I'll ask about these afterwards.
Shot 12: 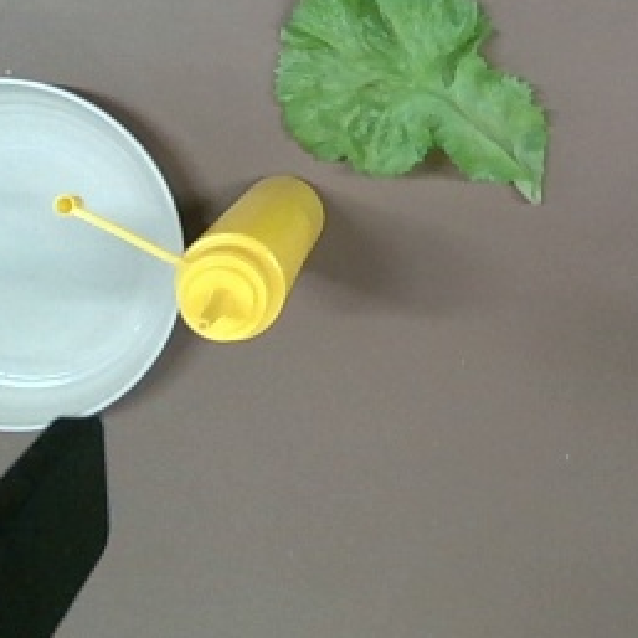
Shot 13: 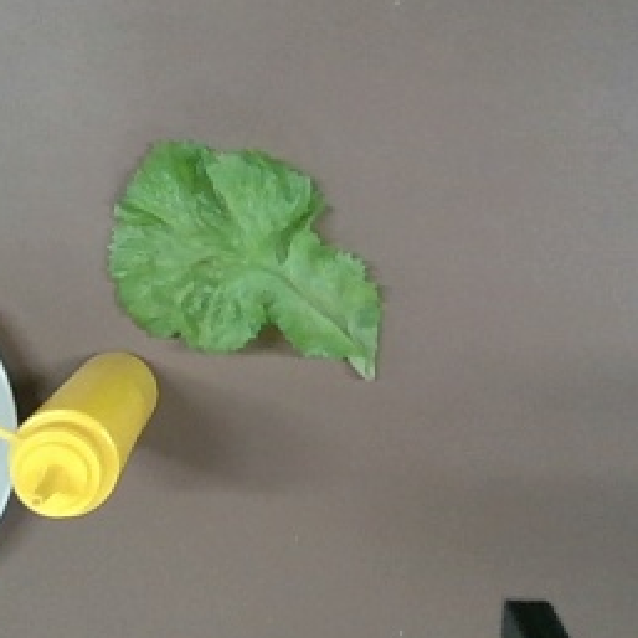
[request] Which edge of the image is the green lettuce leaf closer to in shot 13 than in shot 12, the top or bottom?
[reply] bottom
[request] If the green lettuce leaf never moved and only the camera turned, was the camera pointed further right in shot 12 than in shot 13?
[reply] no
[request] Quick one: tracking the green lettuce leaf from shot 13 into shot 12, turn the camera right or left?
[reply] right
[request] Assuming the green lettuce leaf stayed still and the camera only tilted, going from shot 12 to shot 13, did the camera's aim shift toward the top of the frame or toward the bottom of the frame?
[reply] toward the top of the frame
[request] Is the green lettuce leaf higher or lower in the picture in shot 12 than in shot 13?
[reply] higher
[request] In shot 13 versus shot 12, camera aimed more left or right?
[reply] right
